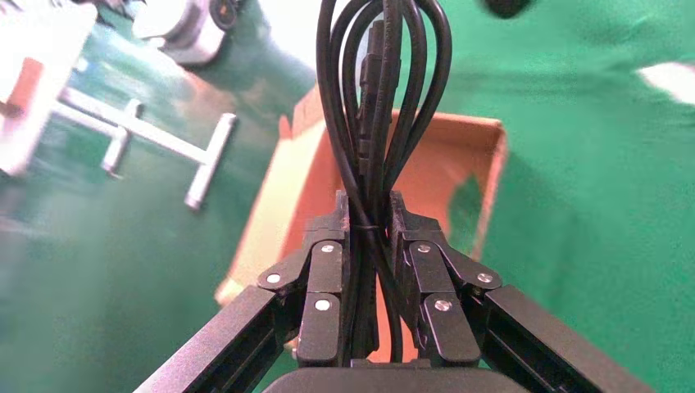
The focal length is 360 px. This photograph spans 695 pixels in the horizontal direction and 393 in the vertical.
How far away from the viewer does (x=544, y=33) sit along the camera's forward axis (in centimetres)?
32.4

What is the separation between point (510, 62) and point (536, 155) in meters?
0.10

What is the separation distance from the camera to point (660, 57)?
0.28 m

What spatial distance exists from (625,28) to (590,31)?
0.02m

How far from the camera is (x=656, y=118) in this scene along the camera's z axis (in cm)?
27.0

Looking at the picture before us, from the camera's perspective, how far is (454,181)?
1.105 ft

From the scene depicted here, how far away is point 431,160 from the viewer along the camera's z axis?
0.35m

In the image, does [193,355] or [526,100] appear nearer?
[193,355]

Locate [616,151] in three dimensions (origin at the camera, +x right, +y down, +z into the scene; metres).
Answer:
(0.211, -0.039, 0.278)

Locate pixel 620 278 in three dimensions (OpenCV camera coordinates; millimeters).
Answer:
(200, 57, 259)

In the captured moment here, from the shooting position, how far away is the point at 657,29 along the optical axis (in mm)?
278

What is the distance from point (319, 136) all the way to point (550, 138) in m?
0.21

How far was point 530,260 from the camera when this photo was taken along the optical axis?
0.947 ft

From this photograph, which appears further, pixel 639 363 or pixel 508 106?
pixel 508 106

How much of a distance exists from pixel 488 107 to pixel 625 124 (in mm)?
108

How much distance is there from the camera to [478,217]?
1.042 ft

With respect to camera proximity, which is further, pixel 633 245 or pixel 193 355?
pixel 633 245

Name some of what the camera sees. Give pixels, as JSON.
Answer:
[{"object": "power cord", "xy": [382, 81]}, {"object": "box", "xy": [287, 196]}]
